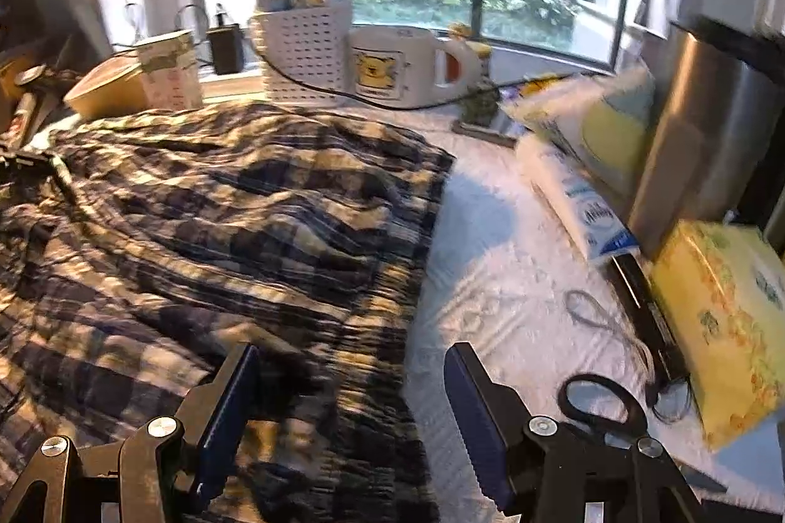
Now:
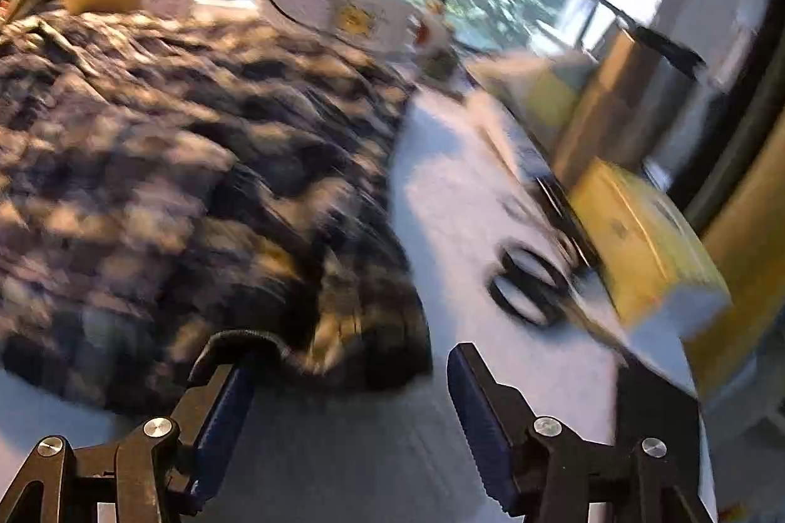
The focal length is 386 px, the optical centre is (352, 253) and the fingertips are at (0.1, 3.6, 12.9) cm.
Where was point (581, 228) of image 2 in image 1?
[663, 323]
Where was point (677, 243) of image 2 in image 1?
[779, 333]
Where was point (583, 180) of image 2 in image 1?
[666, 250]
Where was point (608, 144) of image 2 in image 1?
[691, 190]
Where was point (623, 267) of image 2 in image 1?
[713, 373]
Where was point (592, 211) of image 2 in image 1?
[678, 290]
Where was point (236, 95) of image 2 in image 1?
[230, 230]
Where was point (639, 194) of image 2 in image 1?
[733, 263]
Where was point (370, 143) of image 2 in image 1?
[392, 269]
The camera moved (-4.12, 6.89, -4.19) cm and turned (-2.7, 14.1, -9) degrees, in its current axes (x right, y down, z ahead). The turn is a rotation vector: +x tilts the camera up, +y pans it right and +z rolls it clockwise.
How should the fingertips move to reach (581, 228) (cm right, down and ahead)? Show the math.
In image 1: (663, 323)
Lens distortion: too large to triangulate
Depth by eye: about 23.0 cm
Right of the camera: about 15.6 cm
Down from the camera: about -1.7 cm
Offset = (right, down, depth) - fingertips = (15.6, -1.7, 23.0) - (0.1, 3.6, 12.9) = (15.5, -5.3, 10.1) cm
If I closed now, would that point be between the fingertips? no
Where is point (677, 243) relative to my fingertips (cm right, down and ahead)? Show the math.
In image 1: (779, 333)
Lens distortion: too large to triangulate
Depth by eye: about 18.0 cm
Right of the camera: about 20.6 cm
Down from the camera: about -0.6 cm
Offset = (right, down, depth) - fingertips = (20.6, -0.6, 18.0) - (0.1, 3.6, 12.9) = (20.5, -4.2, 5.1) cm
If I closed now, would that point be between the fingertips? no
